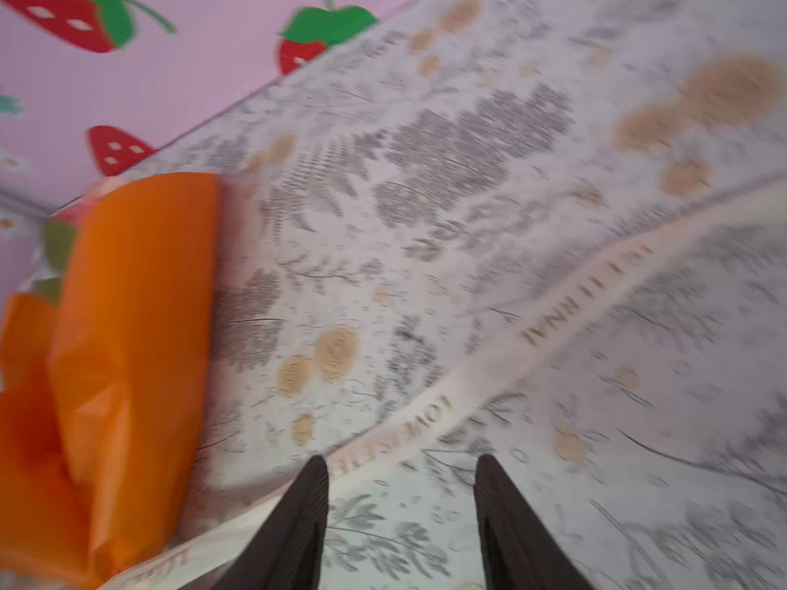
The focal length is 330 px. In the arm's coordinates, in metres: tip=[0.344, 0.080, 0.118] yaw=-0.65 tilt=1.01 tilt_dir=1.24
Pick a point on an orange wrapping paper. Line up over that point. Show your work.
Orange wrapping paper: pixel (64, 457)
Going straight down, the gripper lands at: (482, 470)
Error right in the image ~ -0.280 m
Error up in the image ~ 0.008 m
Image right, in the arm's axes = (cos(yaw), sin(yaw)) = (cos(-0.65), sin(-0.65)) = (0.796, -0.605)
Image up, in the arm's axes = (-sin(yaw), cos(yaw)) = (0.605, 0.796)
Move = error right * image right + error up * image up = -0.280 * (0.796, -0.605) + 0.008 * (0.605, 0.796) = (-0.218, 0.176) m
Goal = tip + move = (0.344, 0.080) + (-0.218, 0.176) = (0.126, 0.256) m
Length of the move = sqrt((-0.218)**2 + 0.176**2) = 0.280 m
Already lined up (within 0.02 m)? 0.280 >= 0.02, so no
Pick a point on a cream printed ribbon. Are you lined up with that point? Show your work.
Cream printed ribbon: pixel (395, 439)
Going straight down, the gripper lands at: (482, 470)
Error right in the image ~ -0.051 m
Error up in the image ~ 0.016 m
Image right, in the arm's axes = (cos(yaw), sin(yaw)) = (cos(-0.65), sin(-0.65)) = (0.796, -0.605)
Image up, in the arm's axes = (-sin(yaw), cos(yaw)) = (0.605, 0.796)
Move = error right * image right + error up * image up = -0.051 * (0.796, -0.605) + 0.016 * (0.605, 0.796) = (-0.031, 0.044) m
Goal = tip + move = (0.344, 0.080) + (-0.031, 0.044) = (0.313, 0.124) m
Length of the move = sqrt((-0.031)**2 + 0.044**2) = 0.054 m
Lined up (within 0.02 m)? 0.054 >= 0.02, so no
